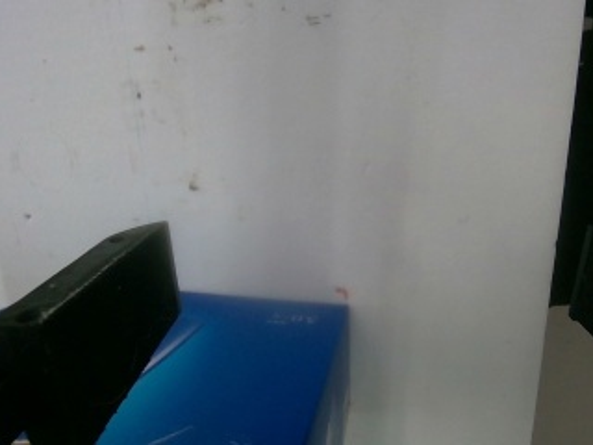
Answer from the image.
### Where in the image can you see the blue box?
(247, 371)

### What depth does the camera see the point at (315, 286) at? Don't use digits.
three hundred four millimetres

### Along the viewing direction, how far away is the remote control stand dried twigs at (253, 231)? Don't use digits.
remote control stand dried twigs not found

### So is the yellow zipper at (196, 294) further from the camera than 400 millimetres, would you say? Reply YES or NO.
not visible

